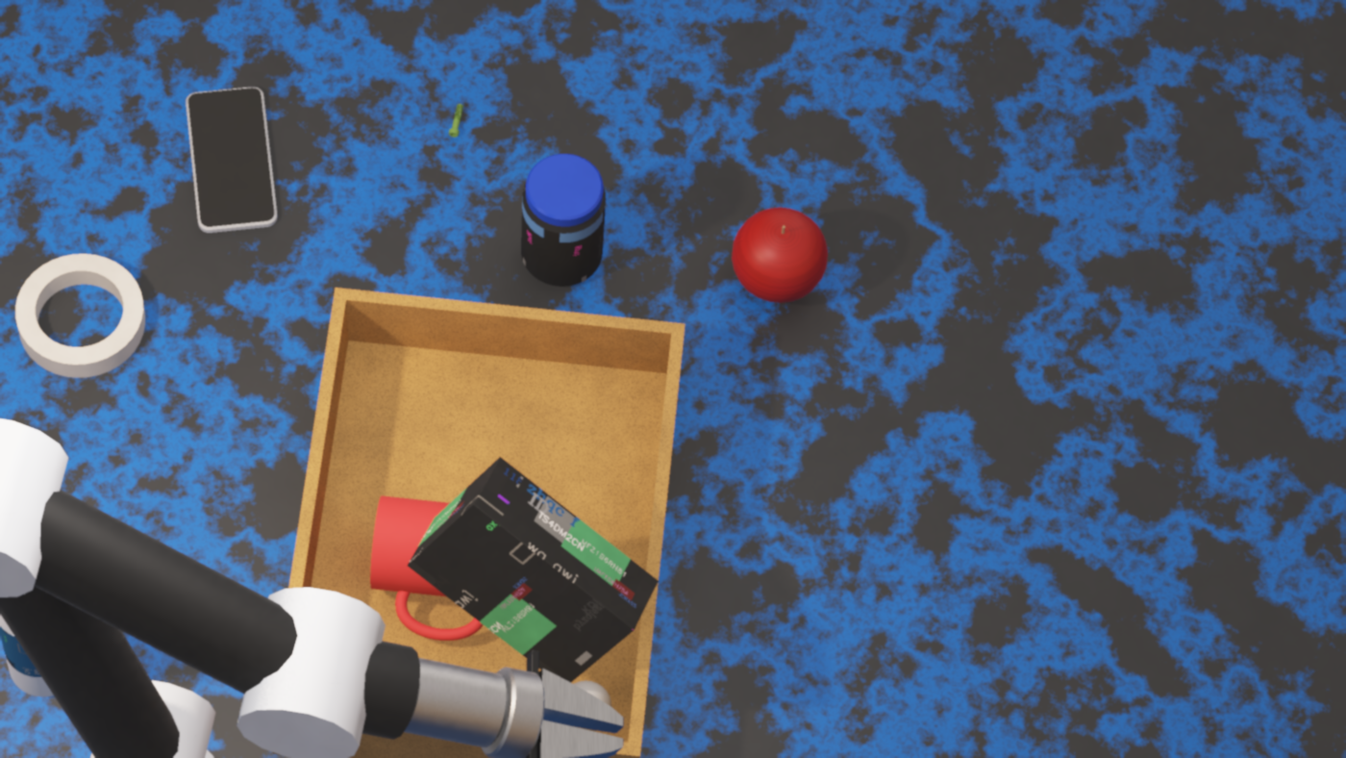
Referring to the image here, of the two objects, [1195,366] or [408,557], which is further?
[1195,366]

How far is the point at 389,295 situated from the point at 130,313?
0.23 m

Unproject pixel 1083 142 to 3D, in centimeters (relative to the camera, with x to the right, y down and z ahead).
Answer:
(37.0, -21.3, 347.5)

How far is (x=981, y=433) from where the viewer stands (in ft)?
10.92

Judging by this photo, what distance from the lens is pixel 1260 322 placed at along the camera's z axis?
3395 mm

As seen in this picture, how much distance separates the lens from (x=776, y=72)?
3.50m

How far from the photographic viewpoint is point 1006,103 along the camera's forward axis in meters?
3.49

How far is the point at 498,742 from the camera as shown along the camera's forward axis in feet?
9.13

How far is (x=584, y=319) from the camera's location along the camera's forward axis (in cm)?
327.9

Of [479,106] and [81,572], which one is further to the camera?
[479,106]

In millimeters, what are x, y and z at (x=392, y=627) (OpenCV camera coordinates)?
(-234, 208, 3214)

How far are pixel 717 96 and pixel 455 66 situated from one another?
0.24 meters

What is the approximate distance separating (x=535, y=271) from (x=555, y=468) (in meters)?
0.19

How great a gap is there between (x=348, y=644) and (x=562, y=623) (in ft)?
1.30

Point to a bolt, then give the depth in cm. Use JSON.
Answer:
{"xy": [456, 121], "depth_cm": 344.6}

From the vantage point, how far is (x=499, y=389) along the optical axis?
3325mm

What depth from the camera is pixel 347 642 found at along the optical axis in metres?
2.72

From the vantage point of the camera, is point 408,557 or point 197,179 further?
point 197,179
